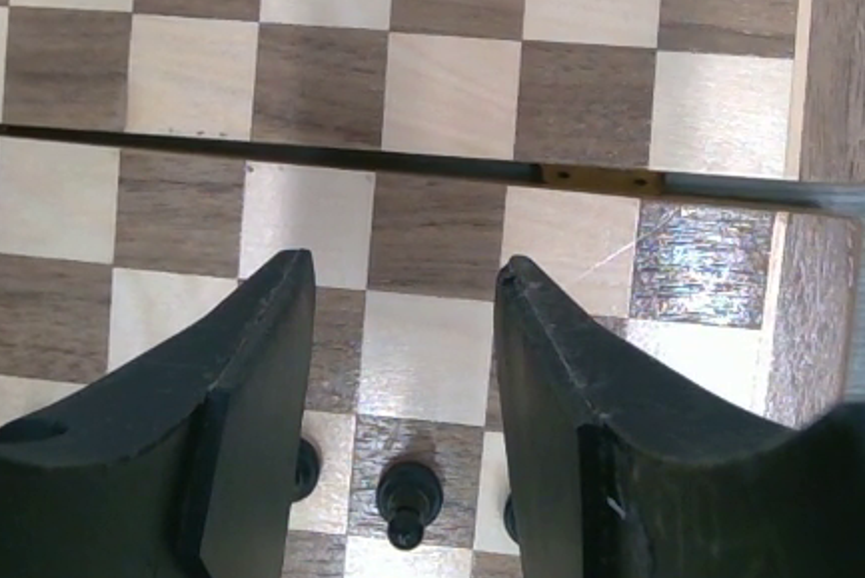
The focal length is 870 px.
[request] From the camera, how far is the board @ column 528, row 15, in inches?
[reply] 7.8
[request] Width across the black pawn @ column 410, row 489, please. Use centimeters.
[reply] 1.5
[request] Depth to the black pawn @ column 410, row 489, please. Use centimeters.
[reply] 19.8
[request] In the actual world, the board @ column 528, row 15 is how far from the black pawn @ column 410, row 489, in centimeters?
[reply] 11.2
